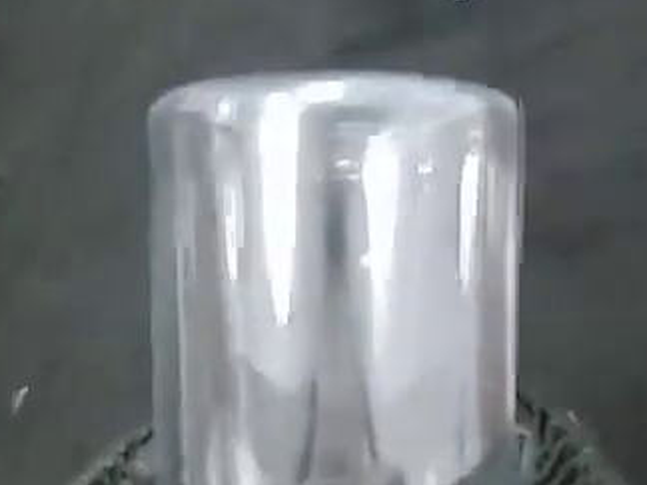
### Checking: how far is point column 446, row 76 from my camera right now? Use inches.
6.7 in

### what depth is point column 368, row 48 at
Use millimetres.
171 mm

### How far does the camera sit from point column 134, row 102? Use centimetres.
17.1 cm

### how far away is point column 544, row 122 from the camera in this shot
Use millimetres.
169 mm

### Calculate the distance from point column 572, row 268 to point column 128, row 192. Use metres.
0.083 m

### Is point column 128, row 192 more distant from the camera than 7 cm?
Yes

